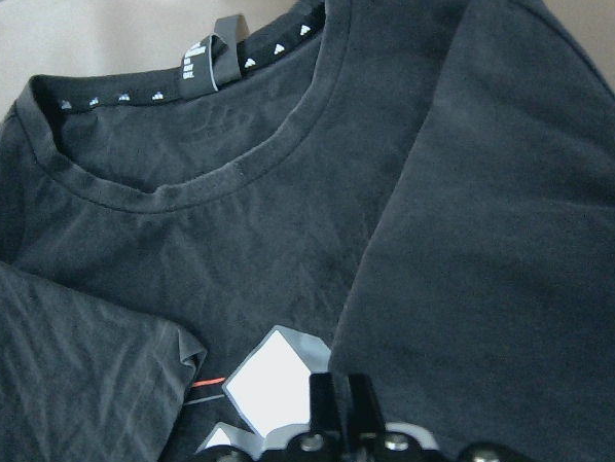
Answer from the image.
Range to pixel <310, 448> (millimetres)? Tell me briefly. About 109 millimetres from the camera.
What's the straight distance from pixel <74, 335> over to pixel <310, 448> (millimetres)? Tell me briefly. Around 186 millimetres, point to point.
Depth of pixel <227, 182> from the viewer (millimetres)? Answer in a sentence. The depth is 262 millimetres.
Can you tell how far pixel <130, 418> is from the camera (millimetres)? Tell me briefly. Maybe 226 millimetres.
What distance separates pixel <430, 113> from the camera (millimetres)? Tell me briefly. 259 millimetres.
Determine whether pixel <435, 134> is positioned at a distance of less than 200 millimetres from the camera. No
